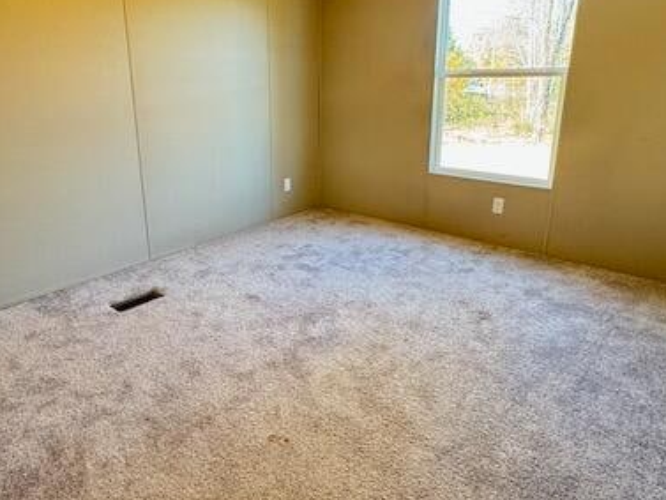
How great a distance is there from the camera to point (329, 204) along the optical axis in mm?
4586

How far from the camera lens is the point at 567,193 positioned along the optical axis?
10.6 ft

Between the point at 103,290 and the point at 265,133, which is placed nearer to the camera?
the point at 103,290

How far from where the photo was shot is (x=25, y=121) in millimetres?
2364

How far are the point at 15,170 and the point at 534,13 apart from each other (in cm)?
341

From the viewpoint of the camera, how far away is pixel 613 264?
322 centimetres

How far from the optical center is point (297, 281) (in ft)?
9.74

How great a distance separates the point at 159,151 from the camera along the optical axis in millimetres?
3072

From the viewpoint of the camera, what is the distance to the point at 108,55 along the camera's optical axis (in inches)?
103

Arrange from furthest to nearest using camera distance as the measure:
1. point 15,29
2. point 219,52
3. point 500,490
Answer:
point 219,52 > point 15,29 > point 500,490

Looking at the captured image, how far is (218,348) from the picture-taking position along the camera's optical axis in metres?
2.26

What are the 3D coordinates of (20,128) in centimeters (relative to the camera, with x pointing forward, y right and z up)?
(235, -175, 68)

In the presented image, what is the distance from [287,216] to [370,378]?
243 cm

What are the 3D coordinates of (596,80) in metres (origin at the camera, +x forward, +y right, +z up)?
(2.94, 1.62, 1.08)

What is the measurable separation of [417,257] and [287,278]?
3.25 feet

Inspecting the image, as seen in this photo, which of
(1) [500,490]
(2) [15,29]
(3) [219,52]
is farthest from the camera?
(3) [219,52]

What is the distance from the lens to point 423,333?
246cm

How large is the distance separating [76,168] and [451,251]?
2.62 metres

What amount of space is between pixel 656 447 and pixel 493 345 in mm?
711

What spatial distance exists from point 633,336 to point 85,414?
8.38 feet

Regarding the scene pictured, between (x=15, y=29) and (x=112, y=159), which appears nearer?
(x=15, y=29)

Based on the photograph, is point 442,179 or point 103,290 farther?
point 442,179

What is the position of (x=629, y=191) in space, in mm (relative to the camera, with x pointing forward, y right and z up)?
(3030, 1827, 386)
